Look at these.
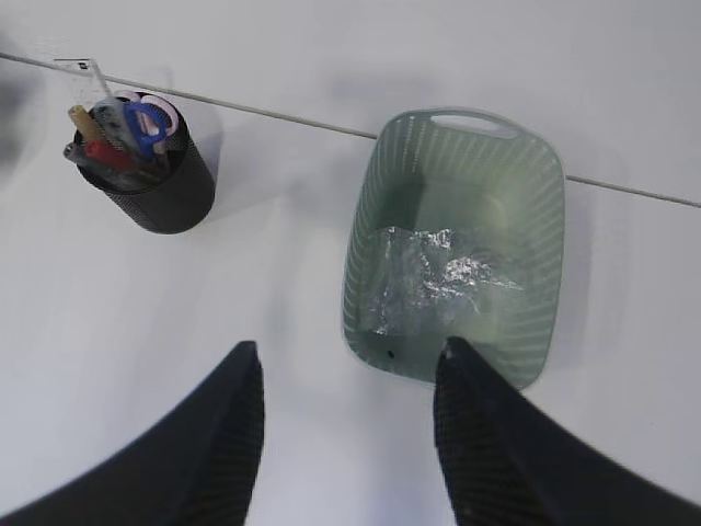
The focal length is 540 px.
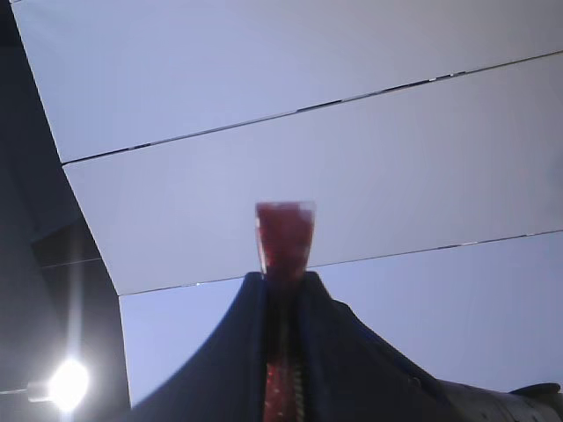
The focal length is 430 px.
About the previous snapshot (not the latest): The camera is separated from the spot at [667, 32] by 0.560 meters.
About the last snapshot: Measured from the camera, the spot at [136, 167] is 0.835 meters away.
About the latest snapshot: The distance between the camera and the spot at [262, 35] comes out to 0.722 meters.
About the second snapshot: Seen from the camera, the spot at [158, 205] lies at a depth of 0.864 meters.
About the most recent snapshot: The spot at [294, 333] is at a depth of 0.101 meters.
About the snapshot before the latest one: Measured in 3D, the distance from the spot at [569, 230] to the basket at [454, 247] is 0.127 meters.
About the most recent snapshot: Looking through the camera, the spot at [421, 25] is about 0.698 meters away.
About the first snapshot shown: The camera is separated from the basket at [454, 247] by 0.444 meters.
